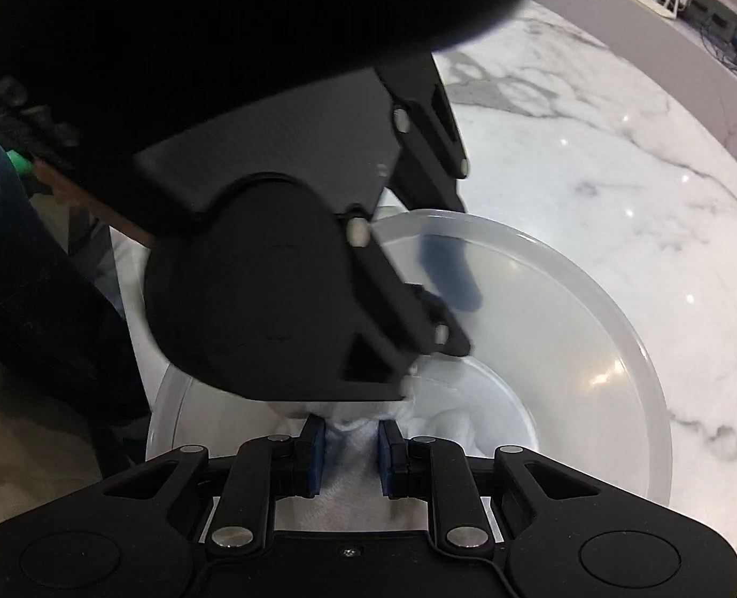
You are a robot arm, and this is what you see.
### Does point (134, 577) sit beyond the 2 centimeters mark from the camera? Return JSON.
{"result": true}

